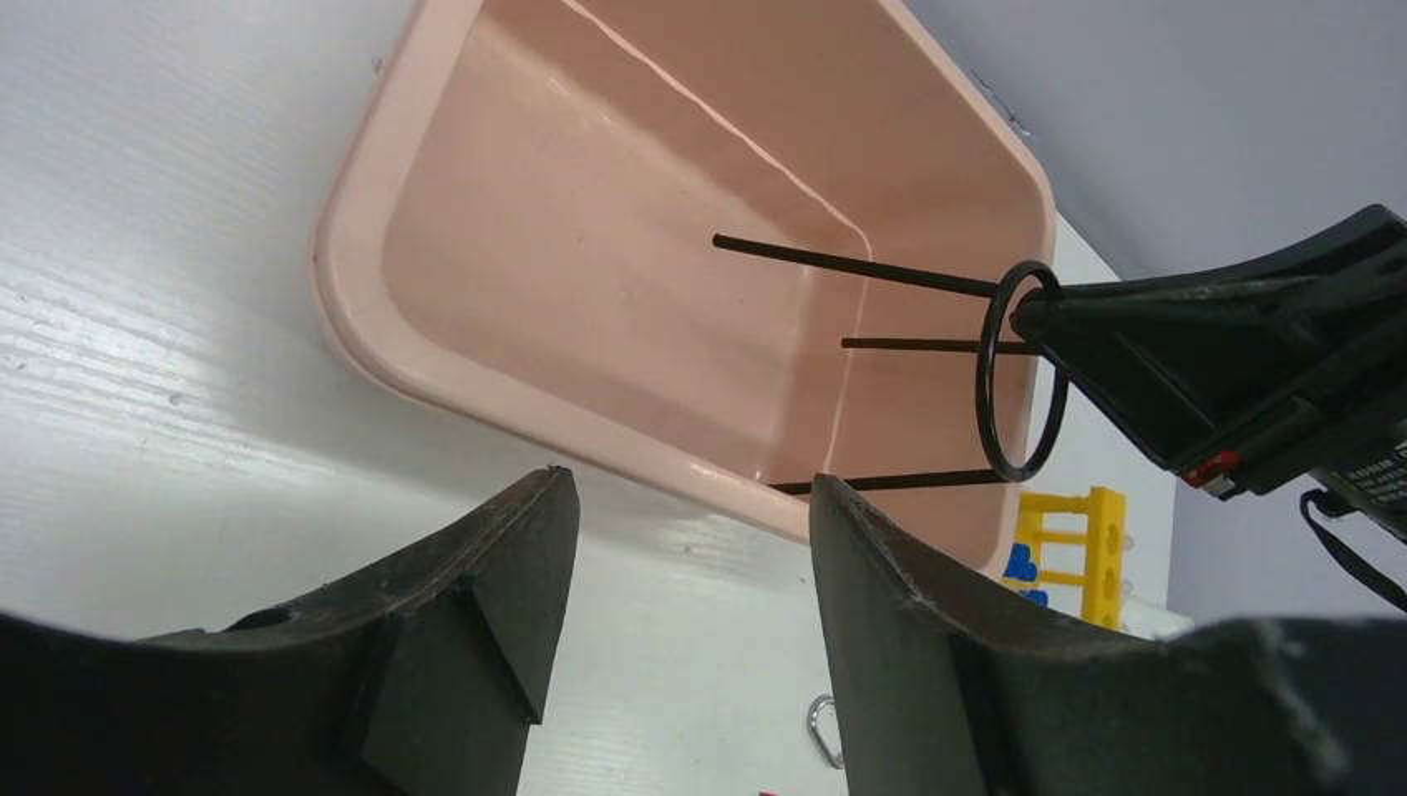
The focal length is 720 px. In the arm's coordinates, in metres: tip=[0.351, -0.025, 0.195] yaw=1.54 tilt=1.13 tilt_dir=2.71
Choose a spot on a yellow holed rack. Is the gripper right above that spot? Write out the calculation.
Yellow holed rack: at (1097, 581)
Spot straight below the gripper: (415, 479)
Error right in the image ≈ 0.428 m
Error up in the image ≈ -0.070 m
Image right, in the arm's axes = (cos(yaw), sin(yaw)) = (cos(1.54), sin(1.54)) = (0.031, 1.000)
Image up, in the arm's axes = (-sin(yaw), cos(yaw)) = (-1.000, 0.031)
Move = error right × image right + error up × image up = 0.428 × (0.031, 1.000) + (-0.070) × (-1.000, 0.031) = (0.083, 0.426) m
Target = tip + move = (0.351, -0.025) + (0.083, 0.426) = (0.434, 0.401) m
Length of the move = √(0.083² + 0.426²) = 0.434 m
Lined up (within 0.02 m)? 0.434 ≥ 0.02, so no
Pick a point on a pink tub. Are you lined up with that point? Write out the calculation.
Pink tub: at (593, 131)
Spot straight below the gripper: (415, 479)
Error right in the image ≈ 0.077 m
Error up in the image ≈ 0.172 m
Image right, in the arm's axes = (cos(yaw), sin(yaw)) = (cos(1.54), sin(1.54)) = (0.031, 1.000)
Image up, in the arm's axes = (-sin(yaw), cos(yaw)) = (-1.000, 0.031)
Move = error right × image right + error up × image up = 0.077 × (0.031, 1.000) + 0.172 × (-1.000, 0.031) = (-0.170, 0.082) m
Target = tip + move = (0.351, -0.025) + (-0.170, 0.082) = (0.181, 0.057) m
Length of the move = √((-0.170)² + 0.082²) = 0.189 m
Lined up (within 0.02 m)? 0.189 ≥ 0.02, so no
